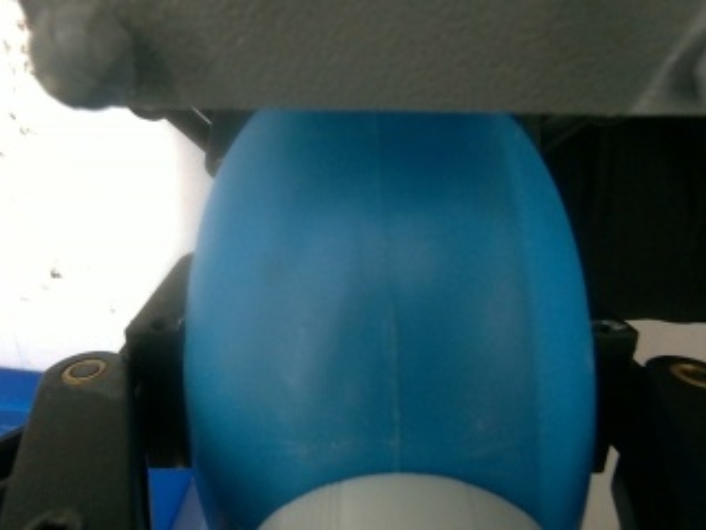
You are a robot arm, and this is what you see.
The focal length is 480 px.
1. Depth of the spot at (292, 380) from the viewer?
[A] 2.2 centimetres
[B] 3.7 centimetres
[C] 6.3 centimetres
[C]
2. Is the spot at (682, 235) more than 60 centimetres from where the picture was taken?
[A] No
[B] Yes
[A]
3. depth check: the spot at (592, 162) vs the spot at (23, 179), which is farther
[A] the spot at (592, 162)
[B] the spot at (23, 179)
[A]
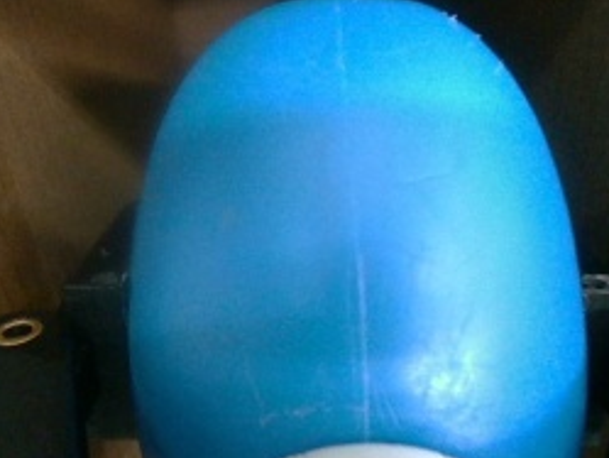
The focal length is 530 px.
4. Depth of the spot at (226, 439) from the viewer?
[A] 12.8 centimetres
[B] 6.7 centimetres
[B]
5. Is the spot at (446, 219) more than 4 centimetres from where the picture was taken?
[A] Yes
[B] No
[A]
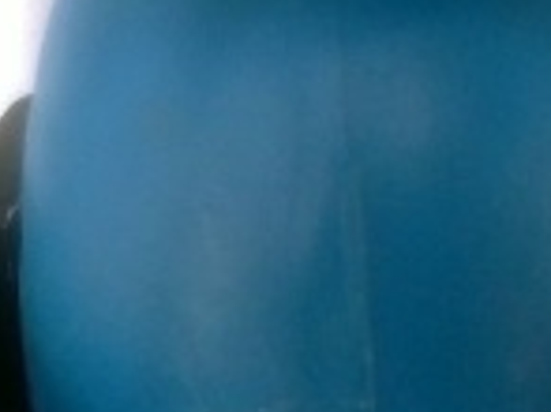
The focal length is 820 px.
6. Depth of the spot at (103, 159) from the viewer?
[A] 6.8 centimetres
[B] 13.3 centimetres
[A]
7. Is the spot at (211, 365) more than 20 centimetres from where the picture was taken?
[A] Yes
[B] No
[B]
